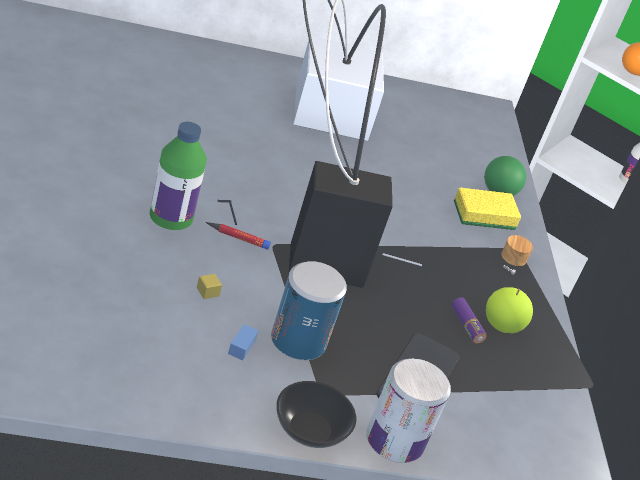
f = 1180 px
Is the gap between the camera and the bottle near (179, 179) smaller than 3.9 meters?
Answer: yes
What is the depth value of the cube near (209, 286) in metres? A rough figure will do. Answer in a sentence.
Answer: The distance between the camera and the cube near (209, 286) comes out to 1.5 meters.
From where this photo was taken, how far away is the spot at pixel (482, 208) in metres? A rough figure will do. Answer in a sentence.
Answer: In camera coordinates, the spot at pixel (482, 208) has a depth of 1.8 meters.
More than 3.3 meters between the camera and the can near (408, 410)?
Answer: no
